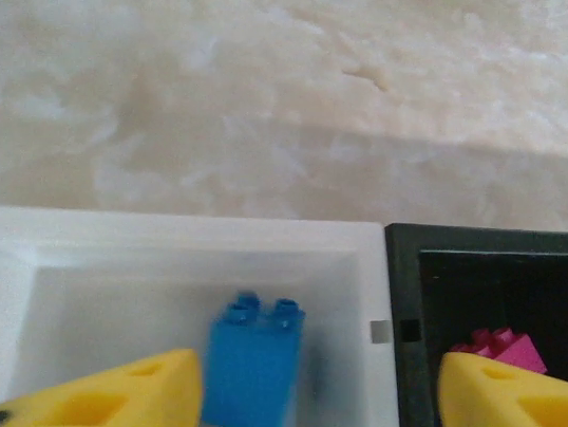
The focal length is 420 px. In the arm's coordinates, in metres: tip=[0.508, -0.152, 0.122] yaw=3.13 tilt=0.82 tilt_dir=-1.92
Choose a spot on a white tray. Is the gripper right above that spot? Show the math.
White tray: at (50, 241)
Spot straight below the gripper: (265, 366)
Gap right in the picture ≈ -0.065 m
Gap up in the picture ≈ 0.032 m
Picture right, in the arm's axes = (cos(yaw), sin(yaw)) = (cos(3.13), sin(3.13)) = (-1.000, 0.012)
Picture up, in the arm's axes = (-sin(yaw), cos(yaw)) = (-0.012, -1.000)
Move = gap right * picture right + gap up * picture up = -0.065 * (-1.000, 0.012) + 0.032 * (-0.012, -1.000) = (0.065, -0.033) m
New position = tip + move = (0.508, -0.152) + (0.065, -0.033) = (0.573, -0.185) m
Length of the move = sqrt(0.065^2 + (-0.033)^2) = 0.073 m
Lined up (within 0.02 m)? 0.073 >= 0.02, so no
